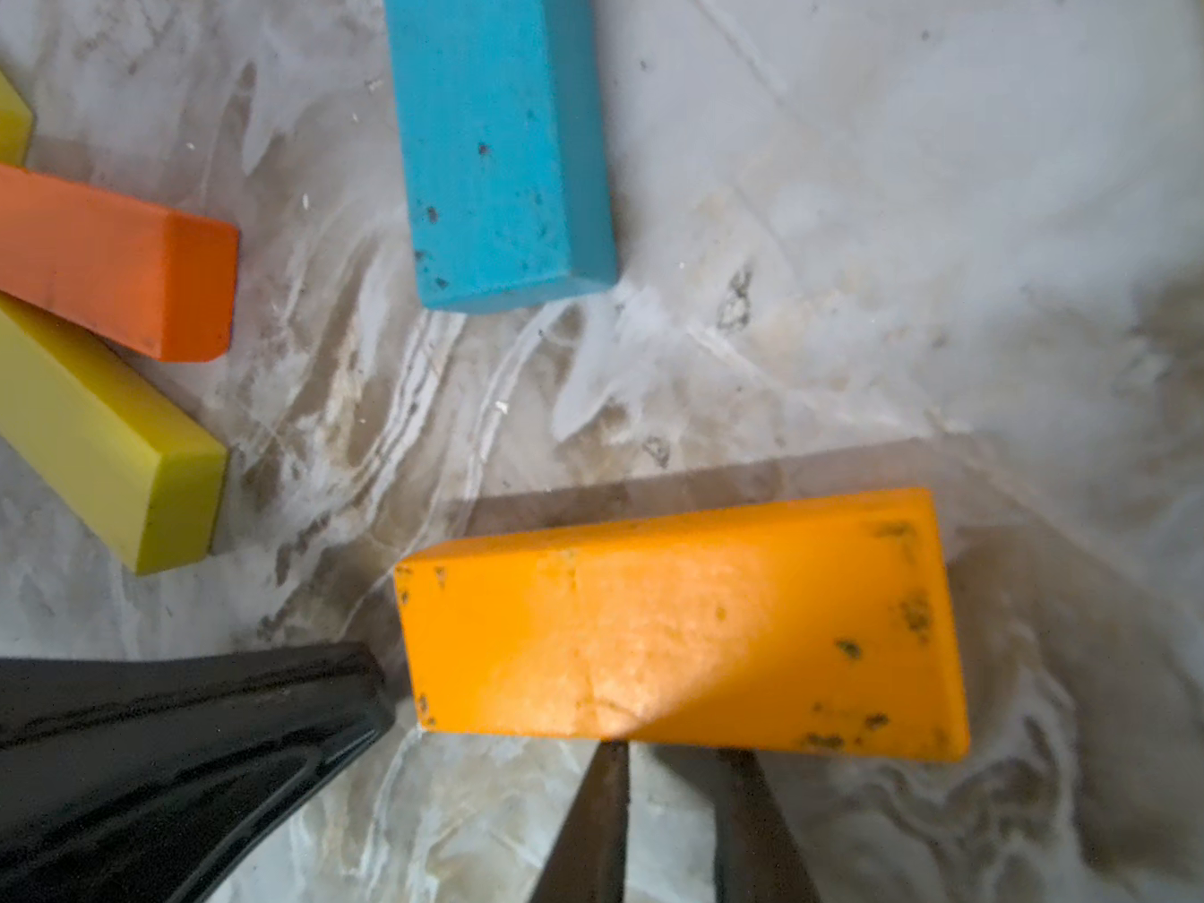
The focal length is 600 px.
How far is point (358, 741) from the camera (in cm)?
11.7
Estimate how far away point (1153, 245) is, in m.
0.069
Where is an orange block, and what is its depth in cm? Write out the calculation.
Pixel: (123, 263)
Edge pixels: (75, 322), (110, 192)
Size in the image = √((110 − 75)² + (322 − 192)²) = 135 px
Actual size ≈ 3.0 cm
Depth = focal length × actual size ÷ size in the image = 600 × 3.0 ÷ 135 = 13.3 cm
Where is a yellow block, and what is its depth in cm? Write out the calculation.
Pixel: (134, 465)
Edge pixels: (36, 470), (136, 372)
Size in the image = √((136 − 36)² + (470 − 372)²) = 140 px
Actual size ≈ 3.3 cm
Depth = focal length × actual size ÷ size in the image = 600 × 3.3 ÷ 140 = 14.1 cm
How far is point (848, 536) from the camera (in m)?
0.072
